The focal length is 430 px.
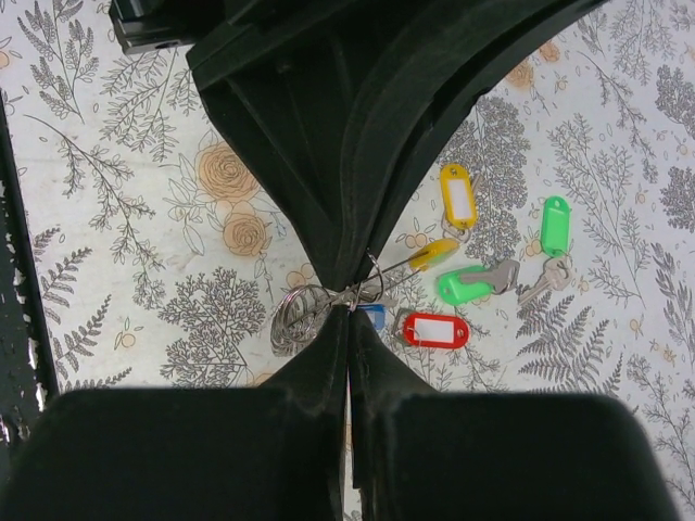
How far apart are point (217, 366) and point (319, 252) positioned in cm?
14.2

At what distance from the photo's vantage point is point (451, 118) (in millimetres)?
101

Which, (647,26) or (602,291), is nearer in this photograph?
(602,291)

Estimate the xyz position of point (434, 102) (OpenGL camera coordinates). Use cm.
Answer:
(1.9, 3.7, -9.5)

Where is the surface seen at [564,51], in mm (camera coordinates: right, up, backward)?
(176, 177, -347)

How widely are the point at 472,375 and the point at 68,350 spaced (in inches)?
9.78

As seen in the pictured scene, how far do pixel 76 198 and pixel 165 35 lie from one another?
0.575 ft

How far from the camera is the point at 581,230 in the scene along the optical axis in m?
0.33

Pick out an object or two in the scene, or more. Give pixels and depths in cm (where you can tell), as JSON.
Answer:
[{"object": "red tag", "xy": [437, 330], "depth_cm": 28.5}, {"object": "silver wire keyring", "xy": [298, 312]}, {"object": "blue tag", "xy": [373, 316]}, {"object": "yellow tag", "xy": [434, 255]}]

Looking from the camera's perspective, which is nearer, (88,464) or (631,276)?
(88,464)

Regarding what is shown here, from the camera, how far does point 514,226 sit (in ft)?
1.03

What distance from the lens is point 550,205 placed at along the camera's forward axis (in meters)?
0.33

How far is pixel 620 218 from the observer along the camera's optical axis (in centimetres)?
34.4

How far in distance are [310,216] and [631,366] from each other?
31.9 cm

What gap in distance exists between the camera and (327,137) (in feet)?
0.35

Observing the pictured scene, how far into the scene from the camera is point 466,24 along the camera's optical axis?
57 mm

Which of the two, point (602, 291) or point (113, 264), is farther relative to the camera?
point (602, 291)

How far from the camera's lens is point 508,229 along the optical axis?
31.4 centimetres
